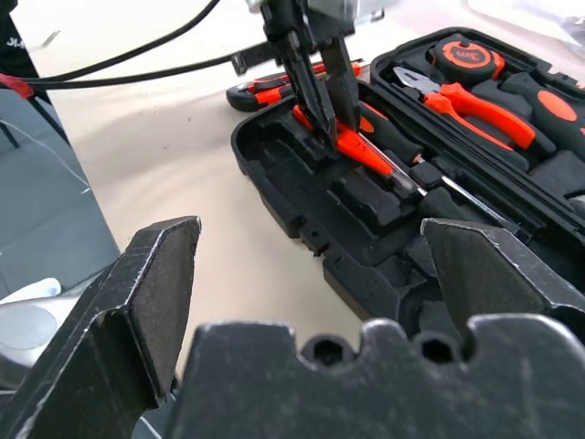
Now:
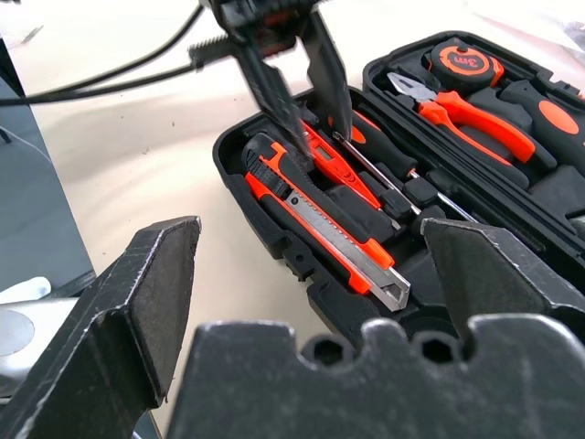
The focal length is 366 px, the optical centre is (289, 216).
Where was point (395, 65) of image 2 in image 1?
[400, 59]
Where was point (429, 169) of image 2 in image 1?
[434, 155]
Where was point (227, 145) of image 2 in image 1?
[244, 135]
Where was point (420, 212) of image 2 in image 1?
[426, 193]
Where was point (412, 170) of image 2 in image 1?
[418, 156]
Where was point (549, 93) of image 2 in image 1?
[548, 84]
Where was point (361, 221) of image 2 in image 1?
[371, 202]
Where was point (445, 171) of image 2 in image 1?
[450, 156]
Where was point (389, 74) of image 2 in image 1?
[395, 68]
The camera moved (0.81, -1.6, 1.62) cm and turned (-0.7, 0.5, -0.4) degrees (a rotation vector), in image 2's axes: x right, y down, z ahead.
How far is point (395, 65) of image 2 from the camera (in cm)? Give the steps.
Match in image 1: (400, 59)
Lens distortion: small
Corrected for the turn = (400, 59) rotated by (0.7, -0.5, 0.4) degrees = (398, 55)
Disparity in y = 55 - 65 = -10 px
Pixels from centre = 55 - 216 = -161 px
Depth = (focal length * move down - pixels from centre * move ahead) / disparity = (366 * (-1.6) - (-161) * 1.62) / (-10) = (-585.6 - (-260.82)) / (-10) = -324.78 / (-10) = 32.5 cm
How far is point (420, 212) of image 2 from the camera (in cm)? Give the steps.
Match in image 1: (426, 193)
Lens distortion: small
Corrected for the turn = (426, 193) rotated by (0.7, -0.5, 0.4) degrees = (423, 190)
Disparity in y = 190 - 212 = -22 px
Pixels from centre = 190 - 216 = -26 px
Depth = (focal length * move down - pixels from centre * move ahead) / disparity = (366 * (-1.6) - (-26) * 1.62) / (-22) = (-585.6 - (-42.12)) / (-22) = -543.48 / (-22) = 24.7 cm
